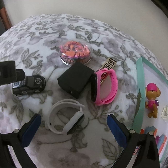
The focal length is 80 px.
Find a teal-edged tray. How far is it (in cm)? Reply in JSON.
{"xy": [139, 90], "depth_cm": 13.0}
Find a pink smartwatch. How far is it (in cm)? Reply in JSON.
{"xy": [106, 88], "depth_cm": 14.3}
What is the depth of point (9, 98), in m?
0.133
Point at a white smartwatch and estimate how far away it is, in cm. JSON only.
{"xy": [66, 118], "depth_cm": 12.4}
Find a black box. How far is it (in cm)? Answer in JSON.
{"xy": [75, 80], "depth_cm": 11.7}
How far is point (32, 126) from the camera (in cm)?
7.9
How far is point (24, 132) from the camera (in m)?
0.062
